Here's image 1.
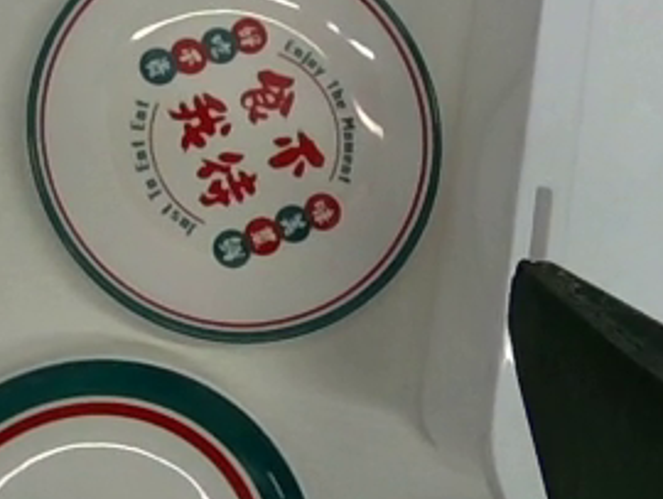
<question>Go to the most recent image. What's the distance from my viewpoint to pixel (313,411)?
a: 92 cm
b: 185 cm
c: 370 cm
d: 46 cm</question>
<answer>d: 46 cm</answer>
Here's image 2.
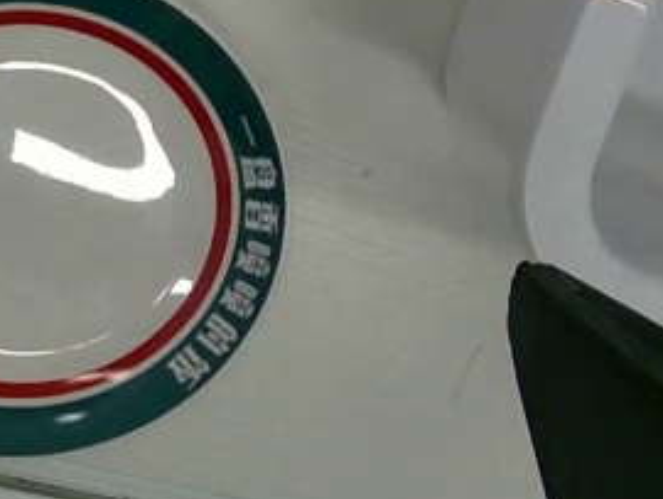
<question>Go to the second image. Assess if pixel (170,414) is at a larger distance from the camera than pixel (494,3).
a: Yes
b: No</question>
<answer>a: Yes</answer>
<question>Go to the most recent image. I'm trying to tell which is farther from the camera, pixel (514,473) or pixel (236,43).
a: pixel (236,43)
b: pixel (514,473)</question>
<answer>b: pixel (514,473)</answer>
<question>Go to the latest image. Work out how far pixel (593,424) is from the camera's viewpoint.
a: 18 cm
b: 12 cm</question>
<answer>b: 12 cm</answer>
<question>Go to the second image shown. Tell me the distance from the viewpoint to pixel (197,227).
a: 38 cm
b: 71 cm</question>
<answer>a: 38 cm</answer>
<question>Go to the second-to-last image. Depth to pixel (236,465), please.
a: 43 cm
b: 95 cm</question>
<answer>a: 43 cm</answer>
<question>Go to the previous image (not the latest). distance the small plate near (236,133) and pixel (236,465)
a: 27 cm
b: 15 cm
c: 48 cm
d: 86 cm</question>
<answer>b: 15 cm</answer>
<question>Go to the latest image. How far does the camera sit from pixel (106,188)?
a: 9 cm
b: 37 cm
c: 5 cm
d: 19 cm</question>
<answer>b: 37 cm</answer>
